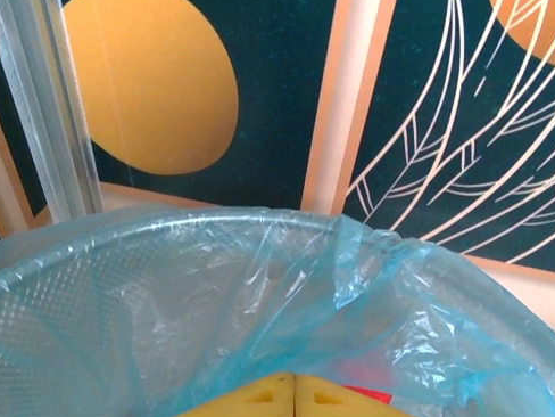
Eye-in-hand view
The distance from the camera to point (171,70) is 38.8 cm.
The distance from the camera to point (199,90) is 39.5 cm.
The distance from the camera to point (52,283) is 17.9 cm.
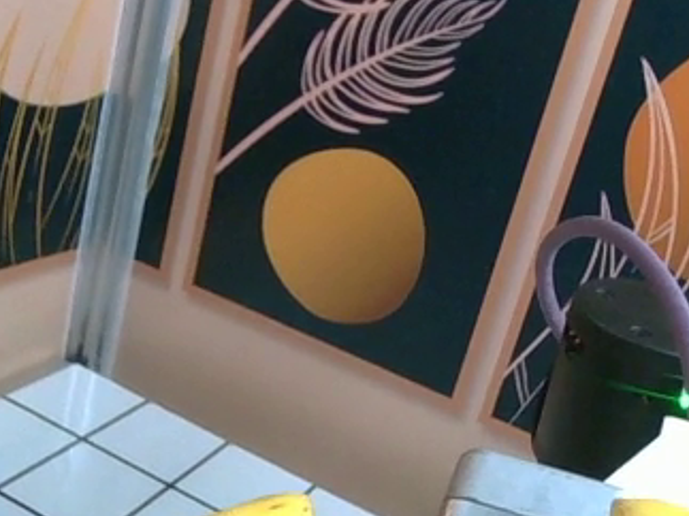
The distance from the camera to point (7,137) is 79.1 cm.
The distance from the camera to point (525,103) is 73.2 cm.
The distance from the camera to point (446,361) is 82.3 cm.
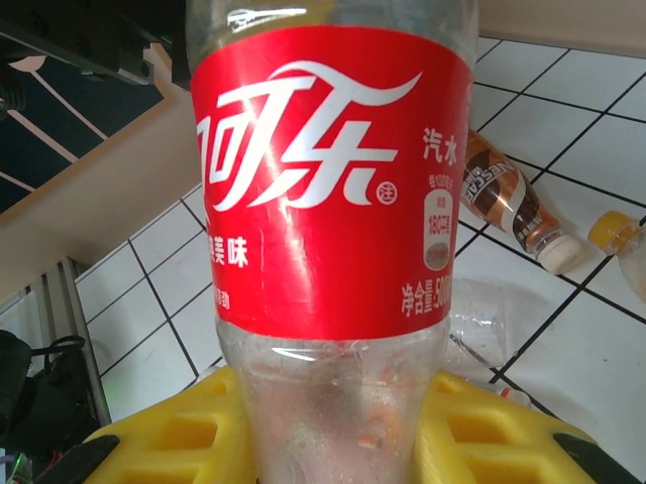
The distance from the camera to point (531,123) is 45.3 cm.
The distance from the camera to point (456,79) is 6.7 cm.
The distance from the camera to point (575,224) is 35.6 cm.
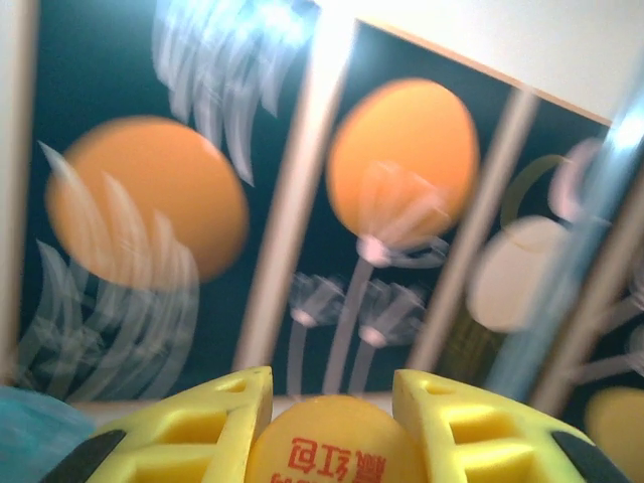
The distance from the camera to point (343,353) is 71.9 cm.
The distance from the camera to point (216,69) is 48.3 cm.
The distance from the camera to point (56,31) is 41.6 cm.
